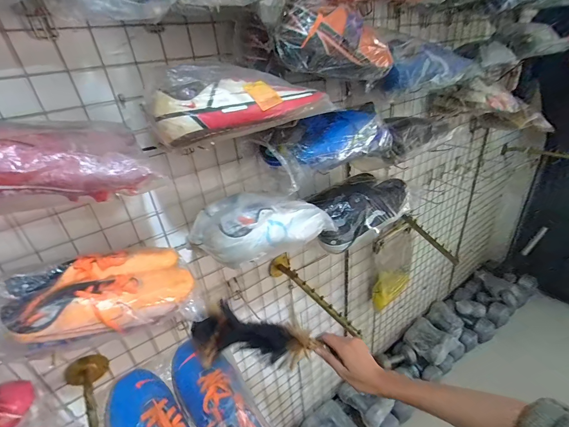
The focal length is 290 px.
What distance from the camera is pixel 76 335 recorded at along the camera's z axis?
15.75 inches

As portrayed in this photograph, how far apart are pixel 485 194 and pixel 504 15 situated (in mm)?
954

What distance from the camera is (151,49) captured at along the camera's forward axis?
0.48 m

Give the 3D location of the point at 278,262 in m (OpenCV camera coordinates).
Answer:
(-0.018, 0.144, 0.838)

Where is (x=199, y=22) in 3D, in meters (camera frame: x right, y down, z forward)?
(-0.150, -0.337, 0.505)

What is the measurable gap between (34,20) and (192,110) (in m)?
0.24

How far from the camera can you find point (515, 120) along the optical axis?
42.30 inches

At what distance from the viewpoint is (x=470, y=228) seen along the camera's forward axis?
177.5cm

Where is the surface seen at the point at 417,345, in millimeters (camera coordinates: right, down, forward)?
(694, 691, 1495)

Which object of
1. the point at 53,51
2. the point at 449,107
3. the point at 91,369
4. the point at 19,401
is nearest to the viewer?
the point at 53,51

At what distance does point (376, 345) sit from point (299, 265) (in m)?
0.85

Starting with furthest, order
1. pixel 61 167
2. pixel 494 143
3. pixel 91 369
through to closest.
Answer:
pixel 494 143 → pixel 91 369 → pixel 61 167

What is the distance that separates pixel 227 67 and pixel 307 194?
0.41 meters

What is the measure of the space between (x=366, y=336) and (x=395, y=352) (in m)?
0.25

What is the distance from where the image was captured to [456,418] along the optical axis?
1.396 feet

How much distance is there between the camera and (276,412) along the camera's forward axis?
1.11 meters

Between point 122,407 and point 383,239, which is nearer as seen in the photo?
point 122,407

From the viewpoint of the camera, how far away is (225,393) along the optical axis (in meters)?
0.41

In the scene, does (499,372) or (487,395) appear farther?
(499,372)

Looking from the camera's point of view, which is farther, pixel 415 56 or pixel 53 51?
pixel 415 56

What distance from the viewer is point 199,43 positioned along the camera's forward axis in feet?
1.71

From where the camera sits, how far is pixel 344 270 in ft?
3.42

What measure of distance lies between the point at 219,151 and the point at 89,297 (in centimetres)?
35.2
